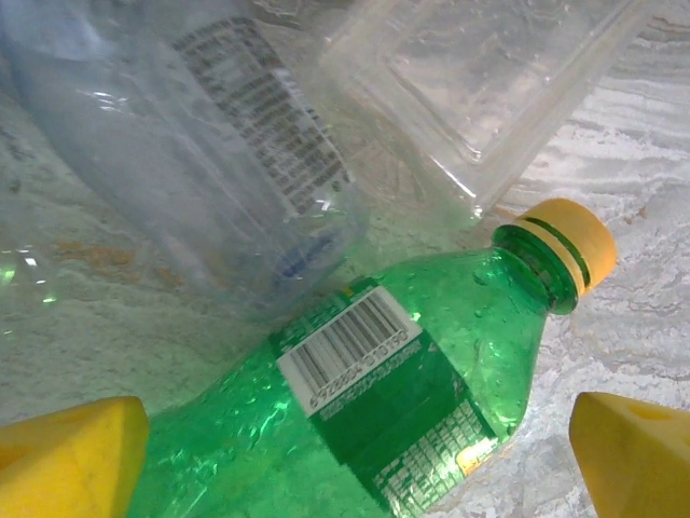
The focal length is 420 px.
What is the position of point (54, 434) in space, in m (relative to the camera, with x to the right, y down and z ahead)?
(-0.051, 0.030, 0.073)

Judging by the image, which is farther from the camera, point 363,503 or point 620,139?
point 620,139

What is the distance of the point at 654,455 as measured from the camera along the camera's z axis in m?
0.068

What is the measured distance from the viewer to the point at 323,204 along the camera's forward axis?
0.092m

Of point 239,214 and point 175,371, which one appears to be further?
point 175,371

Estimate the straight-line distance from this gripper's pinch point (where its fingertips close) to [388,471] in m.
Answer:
0.015

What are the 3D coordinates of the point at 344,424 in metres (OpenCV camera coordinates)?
(-0.001, 0.037, 0.095)

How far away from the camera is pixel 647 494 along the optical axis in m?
0.070

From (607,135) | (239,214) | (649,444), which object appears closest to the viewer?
(649,444)

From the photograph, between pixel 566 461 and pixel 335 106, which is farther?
pixel 566 461

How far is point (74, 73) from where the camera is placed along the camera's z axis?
79 mm

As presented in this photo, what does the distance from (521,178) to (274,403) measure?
0.121 m

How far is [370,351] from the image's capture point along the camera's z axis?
10.1 cm

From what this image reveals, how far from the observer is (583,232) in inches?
4.65

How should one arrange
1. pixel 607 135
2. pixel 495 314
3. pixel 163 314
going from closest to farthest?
1. pixel 495 314
2. pixel 163 314
3. pixel 607 135

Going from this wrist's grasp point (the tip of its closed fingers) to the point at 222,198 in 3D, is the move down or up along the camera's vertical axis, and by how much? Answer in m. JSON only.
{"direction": "up", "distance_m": 0.048}

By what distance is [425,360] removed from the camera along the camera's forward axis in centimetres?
10.0

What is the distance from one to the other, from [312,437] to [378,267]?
0.069 metres

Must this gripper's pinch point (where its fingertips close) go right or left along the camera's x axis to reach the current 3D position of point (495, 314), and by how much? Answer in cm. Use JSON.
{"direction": "right", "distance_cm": 3.7}

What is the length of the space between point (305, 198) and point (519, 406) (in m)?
0.076

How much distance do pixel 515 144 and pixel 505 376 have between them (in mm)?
92

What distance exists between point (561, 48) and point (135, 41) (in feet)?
0.494

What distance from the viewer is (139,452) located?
0.300 ft

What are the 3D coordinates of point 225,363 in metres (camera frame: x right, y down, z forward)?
(-0.041, 0.034, 0.139)

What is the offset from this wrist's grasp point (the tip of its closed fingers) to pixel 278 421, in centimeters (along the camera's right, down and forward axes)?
(-1.8, 0.2, 0.2)

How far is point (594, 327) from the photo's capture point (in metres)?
0.172

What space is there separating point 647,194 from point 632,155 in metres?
0.018
